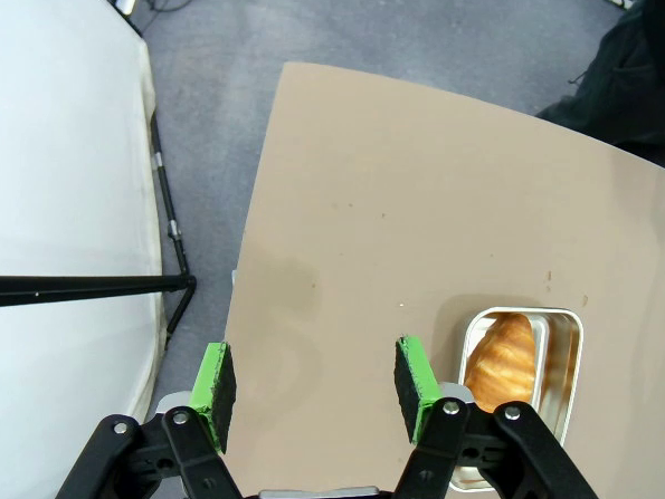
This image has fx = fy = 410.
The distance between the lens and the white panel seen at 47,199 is 875 mm.
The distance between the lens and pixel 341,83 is 412 mm.
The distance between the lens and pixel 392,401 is 386 mm.
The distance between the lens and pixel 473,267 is 396 mm.
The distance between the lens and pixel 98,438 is 84 mm.
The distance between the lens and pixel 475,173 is 404 mm.
